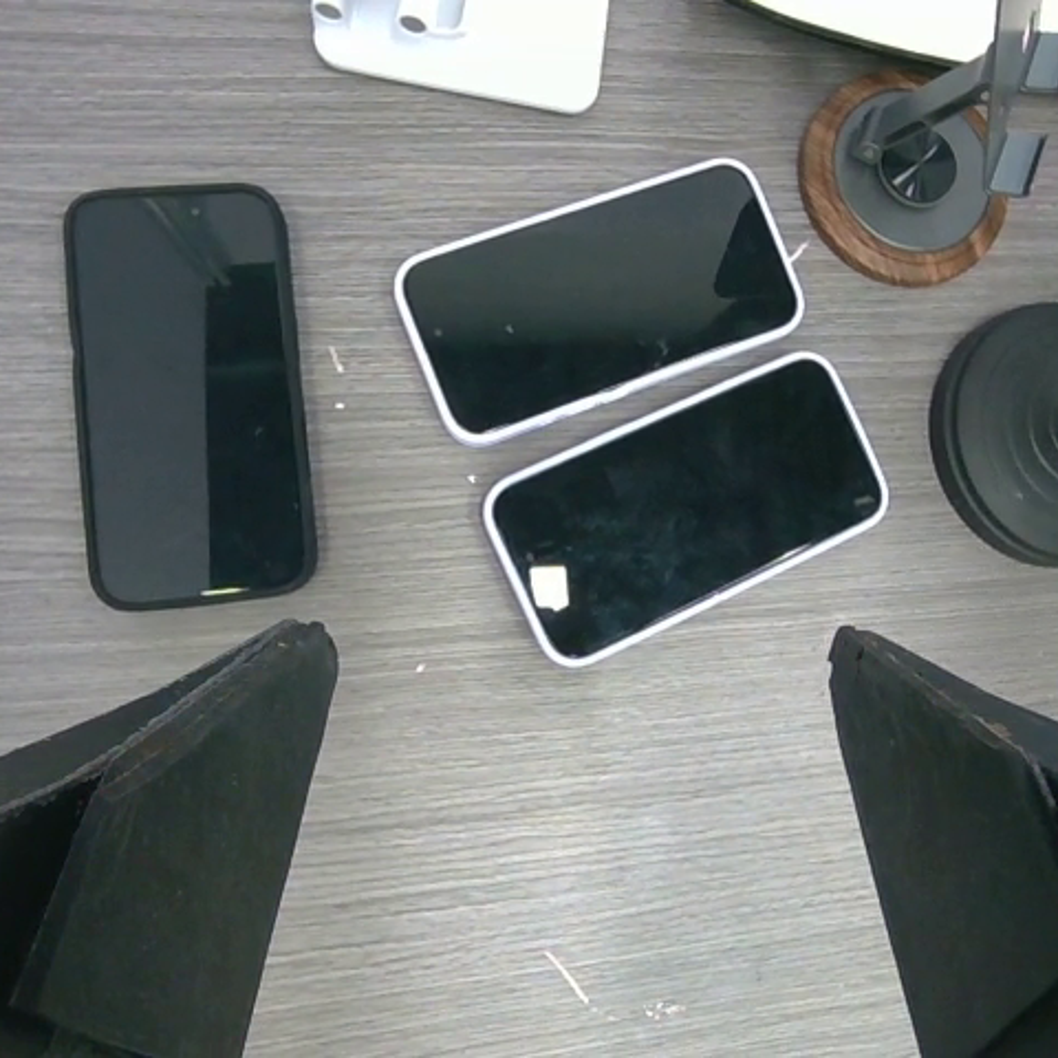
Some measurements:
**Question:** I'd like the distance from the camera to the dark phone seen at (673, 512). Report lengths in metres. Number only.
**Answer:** 0.326

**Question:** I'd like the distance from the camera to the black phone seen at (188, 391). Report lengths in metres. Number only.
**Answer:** 0.304

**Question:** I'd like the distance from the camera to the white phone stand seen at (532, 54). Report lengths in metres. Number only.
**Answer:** 0.338

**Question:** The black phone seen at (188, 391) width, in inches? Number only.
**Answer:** 3.0

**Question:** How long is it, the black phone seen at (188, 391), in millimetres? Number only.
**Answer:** 149

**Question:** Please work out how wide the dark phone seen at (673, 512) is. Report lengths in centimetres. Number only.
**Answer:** 7.3

